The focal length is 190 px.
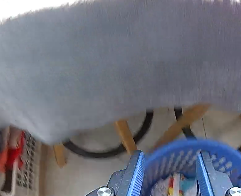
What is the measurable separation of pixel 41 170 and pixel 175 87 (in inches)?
24.74

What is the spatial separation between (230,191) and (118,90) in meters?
0.171

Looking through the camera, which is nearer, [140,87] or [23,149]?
[140,87]

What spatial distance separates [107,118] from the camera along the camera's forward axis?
0.268 meters

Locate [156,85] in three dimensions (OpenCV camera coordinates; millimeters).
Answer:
(42, -15, 218)

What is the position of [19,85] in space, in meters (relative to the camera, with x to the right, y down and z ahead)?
(-0.118, -0.015, 0.198)

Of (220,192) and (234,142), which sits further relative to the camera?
(234,142)

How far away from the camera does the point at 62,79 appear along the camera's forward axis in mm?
194

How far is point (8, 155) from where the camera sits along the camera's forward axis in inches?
18.11

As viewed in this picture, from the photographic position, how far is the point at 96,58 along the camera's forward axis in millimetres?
168

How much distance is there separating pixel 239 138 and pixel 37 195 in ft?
2.822

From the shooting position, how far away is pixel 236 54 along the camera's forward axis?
0.536 ft

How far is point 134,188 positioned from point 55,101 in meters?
0.169

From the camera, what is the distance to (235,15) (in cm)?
11.0

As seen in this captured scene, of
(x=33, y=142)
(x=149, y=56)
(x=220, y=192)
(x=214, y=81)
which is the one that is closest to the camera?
(x=220, y=192)

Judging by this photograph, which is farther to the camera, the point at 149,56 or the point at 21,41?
the point at 149,56

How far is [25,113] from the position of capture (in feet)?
0.810

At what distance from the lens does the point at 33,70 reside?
177 millimetres

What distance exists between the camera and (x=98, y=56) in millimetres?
166

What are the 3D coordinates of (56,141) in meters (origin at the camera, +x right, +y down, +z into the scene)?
(-0.104, 0.065, 0.286)

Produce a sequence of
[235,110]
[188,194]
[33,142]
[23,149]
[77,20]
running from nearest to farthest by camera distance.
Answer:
[77,20] < [235,110] < [188,194] < [23,149] < [33,142]

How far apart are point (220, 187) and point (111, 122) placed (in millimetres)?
221

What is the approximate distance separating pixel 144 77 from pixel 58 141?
17.6cm
